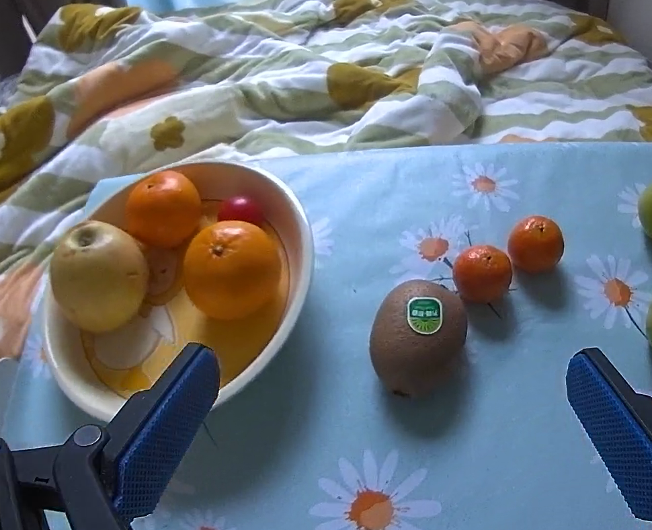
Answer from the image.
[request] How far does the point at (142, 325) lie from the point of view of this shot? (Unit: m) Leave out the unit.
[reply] 0.260
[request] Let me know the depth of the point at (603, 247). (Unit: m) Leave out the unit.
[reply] 0.250
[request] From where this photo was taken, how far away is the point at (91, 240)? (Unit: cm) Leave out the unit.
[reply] 23.6
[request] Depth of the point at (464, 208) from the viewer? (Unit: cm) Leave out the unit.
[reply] 28.9
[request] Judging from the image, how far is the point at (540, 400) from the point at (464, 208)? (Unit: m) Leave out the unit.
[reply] 0.150
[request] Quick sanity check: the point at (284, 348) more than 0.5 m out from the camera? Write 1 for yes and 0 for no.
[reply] 0
